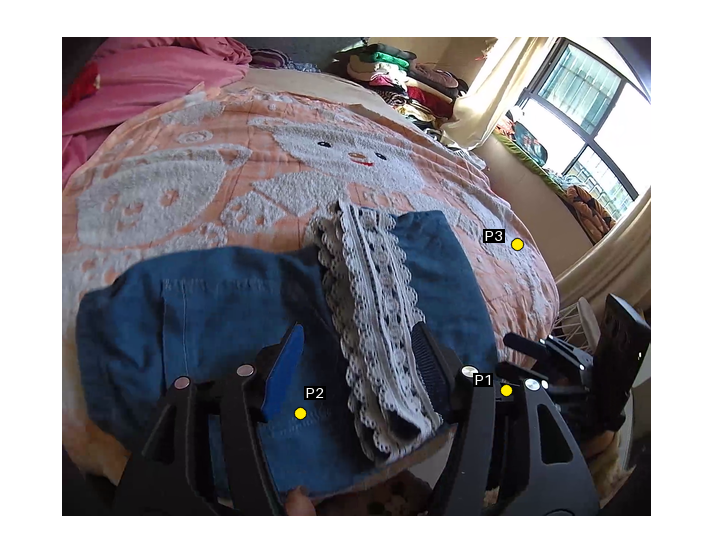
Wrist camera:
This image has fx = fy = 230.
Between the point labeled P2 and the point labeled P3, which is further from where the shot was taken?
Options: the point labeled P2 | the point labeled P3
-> the point labeled P3
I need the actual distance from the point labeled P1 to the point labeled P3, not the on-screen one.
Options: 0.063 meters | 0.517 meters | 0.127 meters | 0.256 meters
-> 0.517 meters
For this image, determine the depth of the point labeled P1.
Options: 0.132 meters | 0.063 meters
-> 0.063 meters
